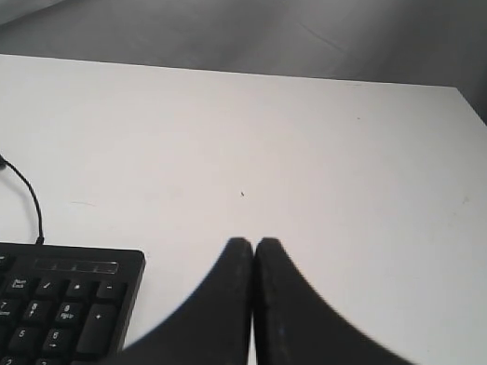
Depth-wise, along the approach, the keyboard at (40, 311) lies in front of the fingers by 5.4 inches.
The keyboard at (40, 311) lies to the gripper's left.
